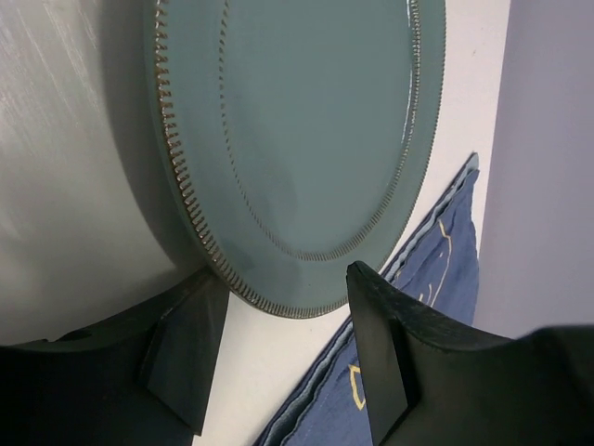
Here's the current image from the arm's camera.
Prompt: How much extra depth does point (232, 110) have over point (376, 398)? Use cm.
Response: 3.8

Prompt: Of point (342, 218) and point (134, 203), which lies nearer to the camera?
Response: point (134, 203)

Prompt: What's the z-distance of point (439, 38) from the camera? Use cm.
Response: 23.4

Prompt: Could you work out the distance between point (342, 218) and point (232, 110)? Use cm.
Response: 10.0

Prompt: What's the as-the-crow-flies distance from point (556, 22) to point (439, 38)? Use cm.
Response: 33.2

Prompt: Given point (556, 22) and point (67, 36), return the one farther from the camera.
Response: point (556, 22)

